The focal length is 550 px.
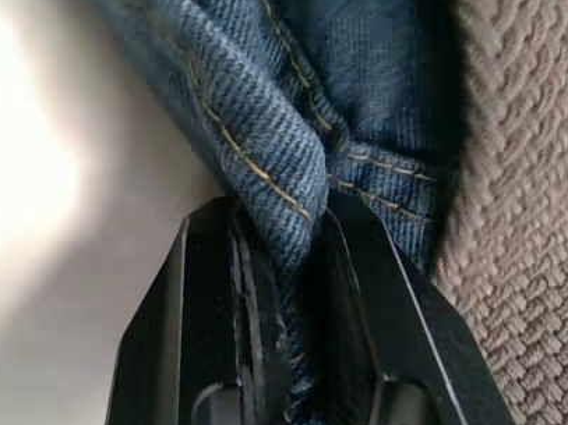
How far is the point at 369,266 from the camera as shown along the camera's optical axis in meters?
0.070

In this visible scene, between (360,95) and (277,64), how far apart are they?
15mm

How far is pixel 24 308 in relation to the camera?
0.276 ft

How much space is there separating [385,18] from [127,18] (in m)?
0.040

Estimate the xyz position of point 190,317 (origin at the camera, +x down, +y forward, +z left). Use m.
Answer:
(0.012, 0.064, 0.011)

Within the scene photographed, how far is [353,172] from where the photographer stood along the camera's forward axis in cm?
9.1

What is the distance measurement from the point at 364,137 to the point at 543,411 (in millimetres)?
53

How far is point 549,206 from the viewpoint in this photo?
0.090m

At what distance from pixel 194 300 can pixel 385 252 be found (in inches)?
1.00

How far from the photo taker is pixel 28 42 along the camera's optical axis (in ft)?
0.249

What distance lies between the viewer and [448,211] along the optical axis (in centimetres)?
8.8

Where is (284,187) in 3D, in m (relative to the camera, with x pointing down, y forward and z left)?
(-0.004, 0.074, 0.000)

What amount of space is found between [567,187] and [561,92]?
0.016 metres

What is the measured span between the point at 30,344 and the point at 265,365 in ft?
0.140

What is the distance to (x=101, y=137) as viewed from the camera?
0.084m

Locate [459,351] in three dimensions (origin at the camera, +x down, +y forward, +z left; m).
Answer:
(0.016, 0.065, -0.020)

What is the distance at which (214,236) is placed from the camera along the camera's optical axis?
73 millimetres

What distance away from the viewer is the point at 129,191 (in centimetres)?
8.8
